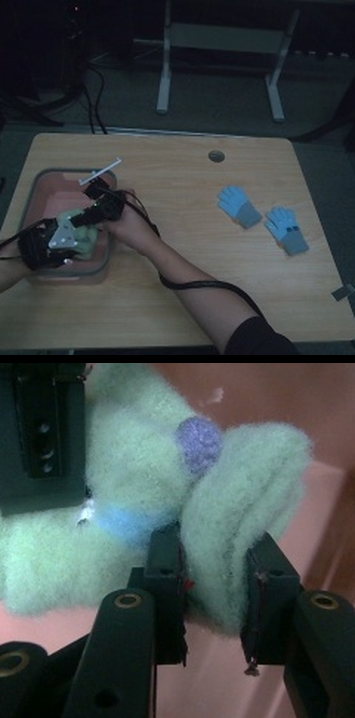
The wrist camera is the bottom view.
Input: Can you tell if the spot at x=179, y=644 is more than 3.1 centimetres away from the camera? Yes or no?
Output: yes
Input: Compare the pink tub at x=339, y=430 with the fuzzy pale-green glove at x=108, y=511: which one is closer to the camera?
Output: The fuzzy pale-green glove is in front.
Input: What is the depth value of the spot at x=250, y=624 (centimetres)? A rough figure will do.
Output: Roughly 8 centimetres.
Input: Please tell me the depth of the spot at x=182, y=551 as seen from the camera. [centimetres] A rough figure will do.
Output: Around 9 centimetres.
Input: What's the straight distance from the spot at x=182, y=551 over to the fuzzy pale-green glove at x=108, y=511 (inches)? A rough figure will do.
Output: That's roughly 1 inch.
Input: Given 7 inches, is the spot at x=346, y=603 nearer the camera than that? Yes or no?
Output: yes
